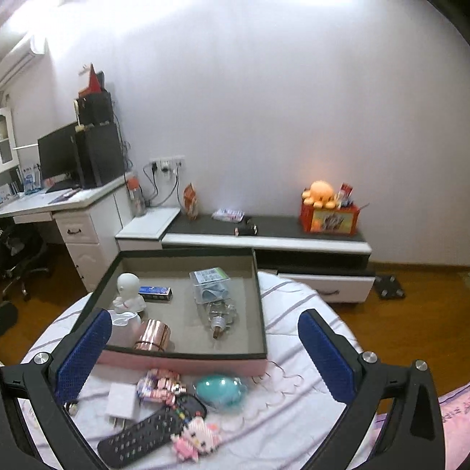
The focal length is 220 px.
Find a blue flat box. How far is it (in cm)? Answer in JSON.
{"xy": [155, 291], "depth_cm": 39.8}
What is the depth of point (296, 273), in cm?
109.4
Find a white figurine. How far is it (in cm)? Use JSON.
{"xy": [128, 295], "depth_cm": 34.8}
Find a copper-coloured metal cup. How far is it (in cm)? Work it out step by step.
Pixel: (153, 334)
Endpoints: (142, 333), (169, 340)
Size in the image = √((169 - 142)² + (340 - 333)²) = 28 px
Physical size ≈ 3.8 cm
Depth = focal length × physical size / size in the image = 220 × 3.8 / 28 = 29.9 cm
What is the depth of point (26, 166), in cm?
162.4
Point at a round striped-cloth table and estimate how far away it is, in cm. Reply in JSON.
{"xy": [298, 409], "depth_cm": 20.6}
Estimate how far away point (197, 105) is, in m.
1.127
